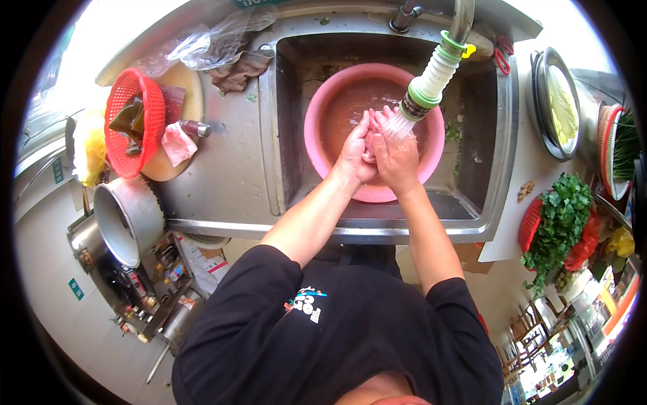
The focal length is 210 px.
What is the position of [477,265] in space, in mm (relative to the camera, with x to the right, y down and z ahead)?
(1118, 437, 1241)

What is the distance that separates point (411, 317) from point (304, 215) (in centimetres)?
23.4

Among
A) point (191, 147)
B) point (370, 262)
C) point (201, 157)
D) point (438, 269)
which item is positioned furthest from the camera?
point (370, 262)

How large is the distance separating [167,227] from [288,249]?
0.522 meters

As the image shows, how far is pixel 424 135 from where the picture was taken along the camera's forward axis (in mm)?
498

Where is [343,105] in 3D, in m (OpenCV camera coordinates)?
(0.033, -0.264, 0.489)

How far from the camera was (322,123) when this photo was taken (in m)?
0.519

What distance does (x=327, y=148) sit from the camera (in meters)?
0.551

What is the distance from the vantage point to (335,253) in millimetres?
563

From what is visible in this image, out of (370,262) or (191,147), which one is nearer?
(191,147)

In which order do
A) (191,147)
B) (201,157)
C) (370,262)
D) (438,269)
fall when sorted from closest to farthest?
(438,269), (191,147), (201,157), (370,262)

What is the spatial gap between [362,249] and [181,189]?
55.6 centimetres

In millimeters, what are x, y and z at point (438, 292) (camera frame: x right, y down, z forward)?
(191, 149, 310)

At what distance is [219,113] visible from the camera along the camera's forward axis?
38.1 cm

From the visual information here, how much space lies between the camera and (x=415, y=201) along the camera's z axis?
35.3cm

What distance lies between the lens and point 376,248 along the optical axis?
632mm

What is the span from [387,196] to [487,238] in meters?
0.322

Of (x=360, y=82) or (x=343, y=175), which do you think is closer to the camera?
(x=343, y=175)

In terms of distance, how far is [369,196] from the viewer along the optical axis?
0.551 m

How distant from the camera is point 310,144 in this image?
0.492m

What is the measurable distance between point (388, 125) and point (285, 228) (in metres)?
0.247

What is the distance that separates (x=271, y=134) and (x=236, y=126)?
8.4cm

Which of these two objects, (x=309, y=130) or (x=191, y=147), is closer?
(x=191, y=147)
